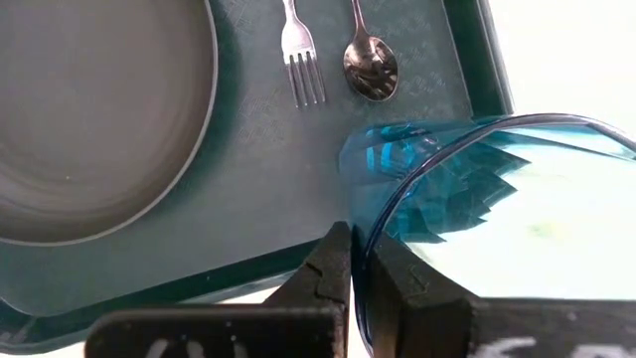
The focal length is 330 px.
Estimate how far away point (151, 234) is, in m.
0.26
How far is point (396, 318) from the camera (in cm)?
6.3
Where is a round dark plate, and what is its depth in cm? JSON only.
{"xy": [109, 61], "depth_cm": 25.0}
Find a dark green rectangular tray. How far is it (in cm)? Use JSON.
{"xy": [229, 234], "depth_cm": 26.4}
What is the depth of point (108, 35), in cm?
24.8
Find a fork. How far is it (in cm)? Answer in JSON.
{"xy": [296, 41], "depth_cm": 24.7}
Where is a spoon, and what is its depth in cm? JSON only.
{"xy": [370, 58], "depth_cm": 24.3}
